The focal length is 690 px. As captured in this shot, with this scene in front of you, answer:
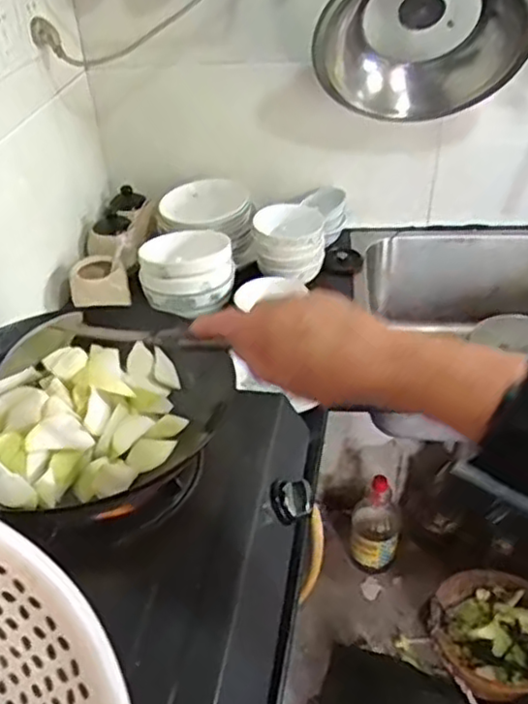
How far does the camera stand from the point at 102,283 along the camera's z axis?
3.578ft

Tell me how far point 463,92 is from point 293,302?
0.742 meters

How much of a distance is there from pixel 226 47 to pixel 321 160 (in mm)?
251

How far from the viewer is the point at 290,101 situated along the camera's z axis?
1.170 metres

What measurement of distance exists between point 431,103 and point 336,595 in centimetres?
114.9

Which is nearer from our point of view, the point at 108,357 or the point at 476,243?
the point at 108,357

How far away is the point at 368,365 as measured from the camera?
0.410 meters

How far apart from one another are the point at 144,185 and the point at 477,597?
1137 millimetres

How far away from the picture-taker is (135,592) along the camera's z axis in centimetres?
57.7

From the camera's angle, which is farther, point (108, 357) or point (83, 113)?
point (83, 113)

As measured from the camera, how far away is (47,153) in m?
1.146

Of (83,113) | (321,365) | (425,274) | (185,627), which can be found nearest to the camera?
(321,365)

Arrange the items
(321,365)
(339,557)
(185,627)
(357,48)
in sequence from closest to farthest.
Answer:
(321,365), (185,627), (357,48), (339,557)

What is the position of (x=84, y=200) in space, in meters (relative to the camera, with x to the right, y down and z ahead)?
(-0.320, -0.267, 1.227)

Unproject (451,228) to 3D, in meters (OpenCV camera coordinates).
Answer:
(0.358, -0.235, 1.360)

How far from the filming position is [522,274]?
4.699 ft

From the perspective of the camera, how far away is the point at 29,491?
0.627 m

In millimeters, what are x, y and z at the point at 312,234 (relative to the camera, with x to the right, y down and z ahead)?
(75, -184, 1114)

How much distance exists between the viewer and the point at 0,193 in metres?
1.159

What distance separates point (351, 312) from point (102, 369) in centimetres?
37.7

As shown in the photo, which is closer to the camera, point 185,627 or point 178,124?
point 185,627

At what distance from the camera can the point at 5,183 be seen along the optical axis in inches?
45.54

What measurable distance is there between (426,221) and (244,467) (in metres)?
0.648
